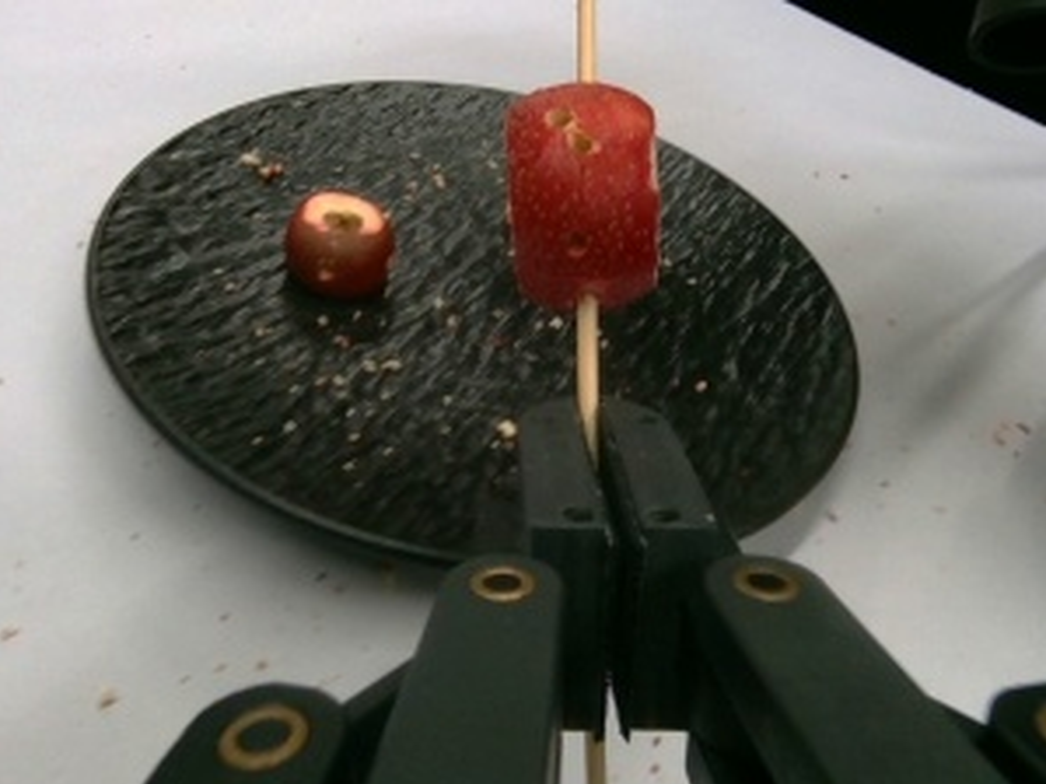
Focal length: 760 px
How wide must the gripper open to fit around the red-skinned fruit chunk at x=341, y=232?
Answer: 2.9 cm
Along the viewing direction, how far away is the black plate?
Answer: 17.9 cm
